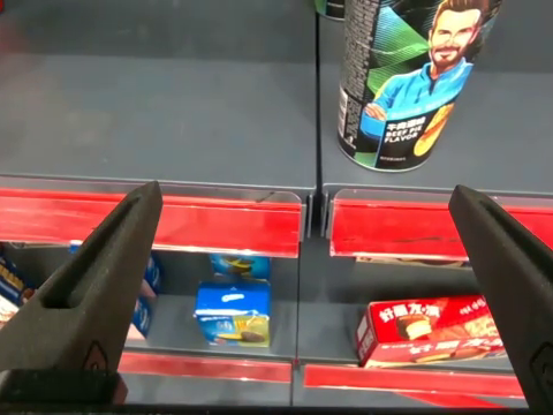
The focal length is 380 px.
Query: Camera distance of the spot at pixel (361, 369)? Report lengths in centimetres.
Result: 54.3cm
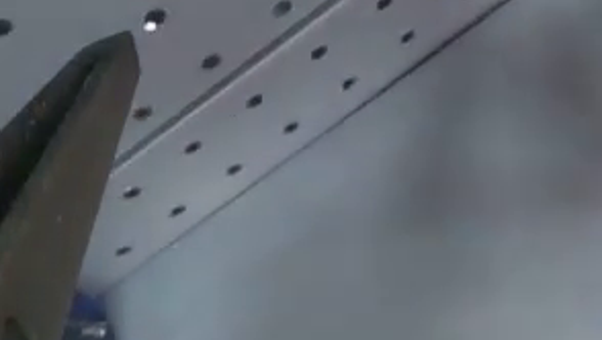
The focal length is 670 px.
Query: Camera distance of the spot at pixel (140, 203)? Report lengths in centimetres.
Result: 22.8cm
